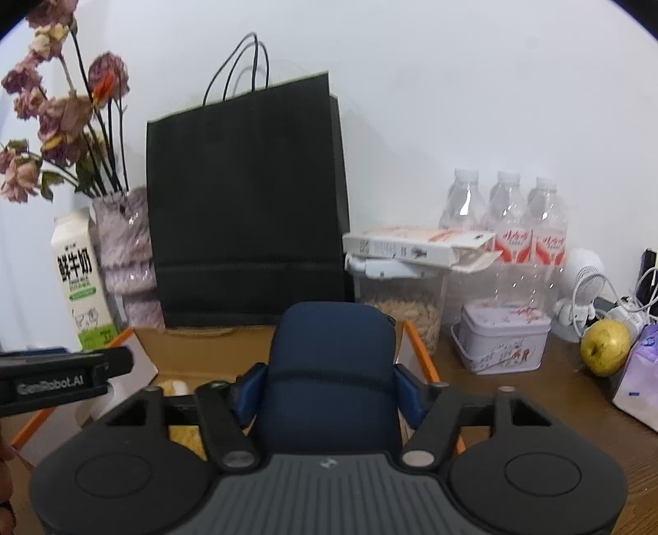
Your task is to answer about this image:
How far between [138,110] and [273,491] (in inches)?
23.69

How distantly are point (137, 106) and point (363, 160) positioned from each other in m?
0.420

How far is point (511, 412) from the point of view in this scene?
0.227 feet

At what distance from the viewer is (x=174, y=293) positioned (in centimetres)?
37.1

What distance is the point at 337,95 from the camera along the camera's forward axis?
356mm

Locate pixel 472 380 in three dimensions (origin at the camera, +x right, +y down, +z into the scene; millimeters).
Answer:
(160, 94, 308)

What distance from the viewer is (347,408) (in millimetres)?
100

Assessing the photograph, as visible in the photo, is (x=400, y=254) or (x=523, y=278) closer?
(x=400, y=254)

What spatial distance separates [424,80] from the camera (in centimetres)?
32.7

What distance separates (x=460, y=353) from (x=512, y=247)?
0.153 metres

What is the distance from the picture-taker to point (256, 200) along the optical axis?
312 mm

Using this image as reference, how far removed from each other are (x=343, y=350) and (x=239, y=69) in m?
0.453

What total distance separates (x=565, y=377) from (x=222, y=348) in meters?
0.409

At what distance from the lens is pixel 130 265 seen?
0.361 m

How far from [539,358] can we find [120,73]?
57.9 cm

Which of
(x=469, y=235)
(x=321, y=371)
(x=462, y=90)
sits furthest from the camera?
(x=462, y=90)

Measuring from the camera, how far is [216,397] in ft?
0.281

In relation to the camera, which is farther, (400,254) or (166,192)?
(166,192)

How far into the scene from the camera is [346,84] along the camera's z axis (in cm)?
34.7

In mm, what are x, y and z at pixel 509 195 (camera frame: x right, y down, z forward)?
(242, -136, 345)

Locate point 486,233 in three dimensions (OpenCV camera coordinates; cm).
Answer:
(17.2, -6.9, 30.2)

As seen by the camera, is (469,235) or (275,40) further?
(275,40)

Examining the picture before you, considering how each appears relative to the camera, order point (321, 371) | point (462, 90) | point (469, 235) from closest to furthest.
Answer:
point (321, 371)
point (469, 235)
point (462, 90)
